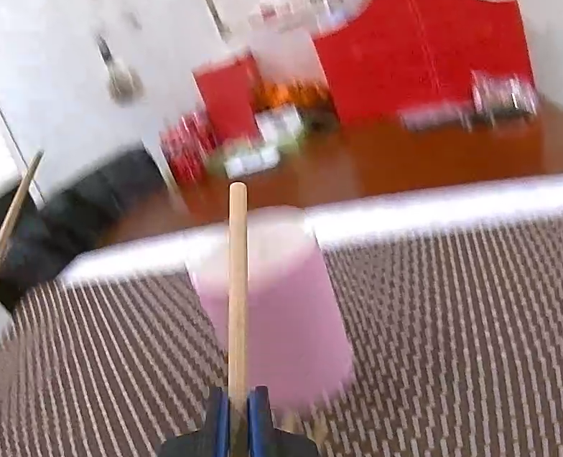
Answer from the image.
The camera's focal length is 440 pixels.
Input: Could you figure out which of point 291,310 and point 305,107 is farther away?
Output: point 305,107
Input: How much greater is the camera distance to point 177,295 than to point 444,245? Round it.
Output: 8 cm
Input: How much distance separates the camera from point 130,241? Round it.
Output: 69 cm
Input: Tell me the distance from the viewpoint to point 119,325. Round it.
Output: 45 cm
